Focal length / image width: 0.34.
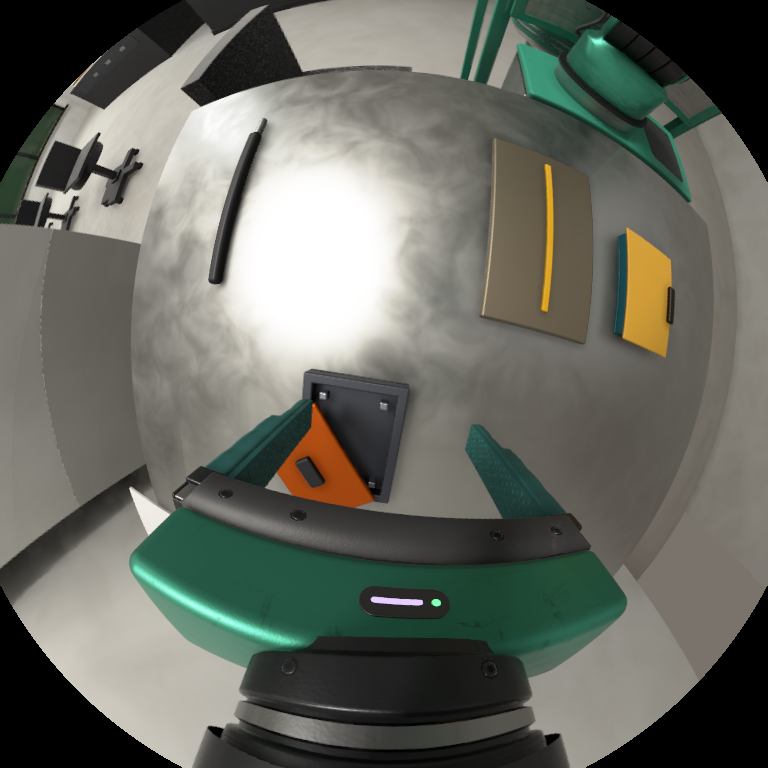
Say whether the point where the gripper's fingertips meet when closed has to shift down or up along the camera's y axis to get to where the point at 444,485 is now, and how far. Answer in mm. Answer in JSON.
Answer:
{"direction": "down", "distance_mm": 81}

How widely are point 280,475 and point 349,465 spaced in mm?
80

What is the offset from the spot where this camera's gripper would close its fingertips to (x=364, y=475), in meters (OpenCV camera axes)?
(-0.027, 0.065, 0.065)

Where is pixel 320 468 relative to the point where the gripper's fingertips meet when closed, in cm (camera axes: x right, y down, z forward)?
(-6.9, 5.1, 4.2)

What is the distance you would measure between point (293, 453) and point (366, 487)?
0.267ft

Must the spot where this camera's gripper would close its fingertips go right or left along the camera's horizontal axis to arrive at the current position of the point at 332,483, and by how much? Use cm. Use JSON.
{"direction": "left", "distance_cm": 5.8}

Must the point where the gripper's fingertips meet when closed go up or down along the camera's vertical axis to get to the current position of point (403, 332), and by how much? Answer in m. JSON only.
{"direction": "up", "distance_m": 0.083}

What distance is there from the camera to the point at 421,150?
0.652 ft

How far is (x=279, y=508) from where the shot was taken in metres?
0.07

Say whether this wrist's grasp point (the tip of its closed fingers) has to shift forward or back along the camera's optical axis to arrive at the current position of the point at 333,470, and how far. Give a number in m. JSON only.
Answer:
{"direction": "forward", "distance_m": 0.042}

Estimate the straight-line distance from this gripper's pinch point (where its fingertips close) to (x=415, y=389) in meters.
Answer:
0.06

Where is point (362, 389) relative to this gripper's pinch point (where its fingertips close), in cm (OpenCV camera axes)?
(-2.5, -2.9, 3.0)

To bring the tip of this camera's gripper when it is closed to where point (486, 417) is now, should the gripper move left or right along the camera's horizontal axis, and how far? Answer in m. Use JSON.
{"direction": "right", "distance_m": 0.101}

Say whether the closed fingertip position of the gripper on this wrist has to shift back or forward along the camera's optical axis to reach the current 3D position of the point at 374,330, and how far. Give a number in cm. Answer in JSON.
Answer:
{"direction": "forward", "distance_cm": 4.0}

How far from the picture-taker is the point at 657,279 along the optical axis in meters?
0.18

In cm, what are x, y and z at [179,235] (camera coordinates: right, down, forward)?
(-27.3, -19.8, 23.2)

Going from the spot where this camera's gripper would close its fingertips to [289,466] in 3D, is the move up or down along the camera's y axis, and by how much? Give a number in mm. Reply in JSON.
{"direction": "down", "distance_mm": 52}

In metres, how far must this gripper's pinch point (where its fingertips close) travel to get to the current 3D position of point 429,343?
0.09

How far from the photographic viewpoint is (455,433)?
261 mm

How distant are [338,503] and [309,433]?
0.277ft
